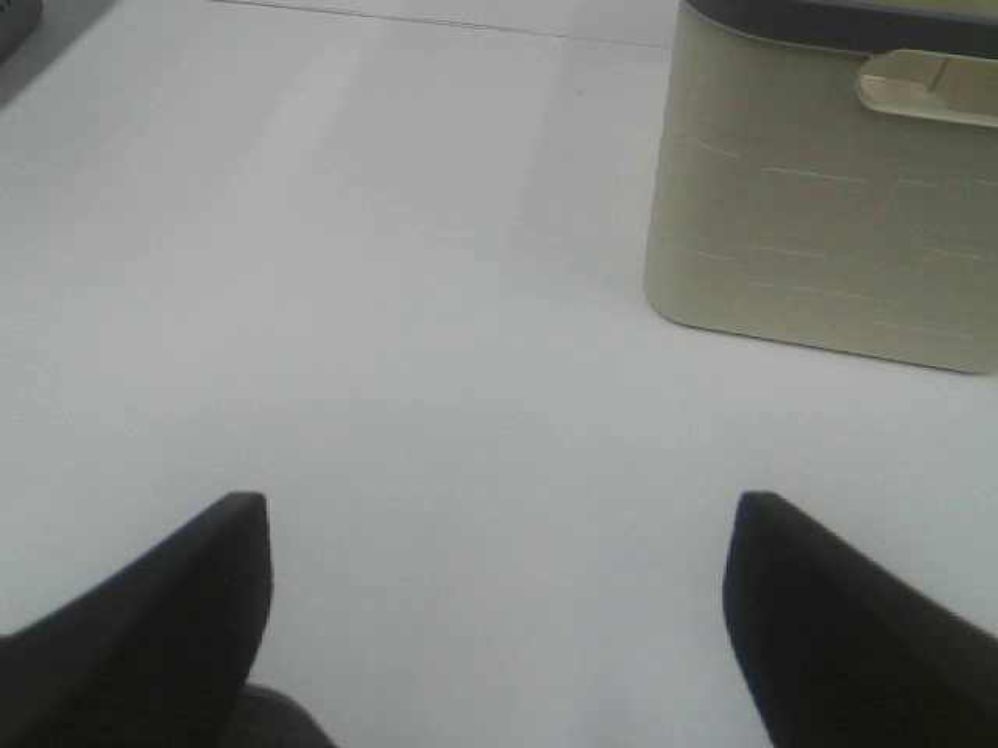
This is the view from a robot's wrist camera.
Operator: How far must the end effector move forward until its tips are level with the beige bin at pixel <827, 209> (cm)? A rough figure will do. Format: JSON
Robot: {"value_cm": 27}
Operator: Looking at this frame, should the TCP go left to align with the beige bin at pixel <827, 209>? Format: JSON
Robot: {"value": false}
